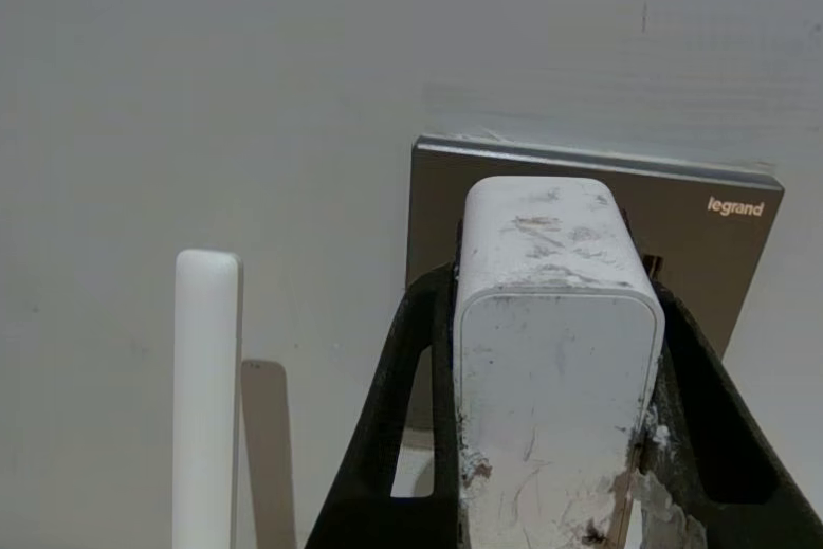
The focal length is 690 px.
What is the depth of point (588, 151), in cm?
17.9
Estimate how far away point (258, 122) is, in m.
0.176
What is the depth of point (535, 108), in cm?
17.3
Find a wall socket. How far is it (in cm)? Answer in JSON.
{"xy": [713, 240], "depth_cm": 18.3}
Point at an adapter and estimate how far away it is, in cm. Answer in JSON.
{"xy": [556, 376], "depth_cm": 10.1}
